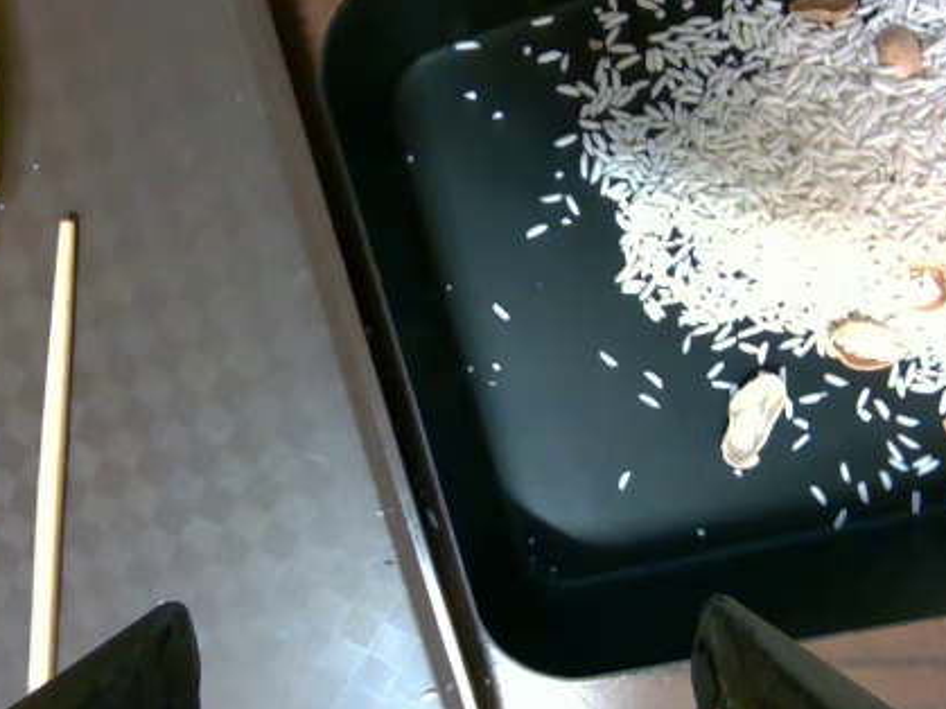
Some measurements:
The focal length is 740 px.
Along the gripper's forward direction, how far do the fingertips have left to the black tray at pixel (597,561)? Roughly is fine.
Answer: Still 11 centimeters.
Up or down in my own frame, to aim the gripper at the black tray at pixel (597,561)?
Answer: Move down.
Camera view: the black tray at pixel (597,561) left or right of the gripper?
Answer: It's right for the black tray at pixel (597,561).
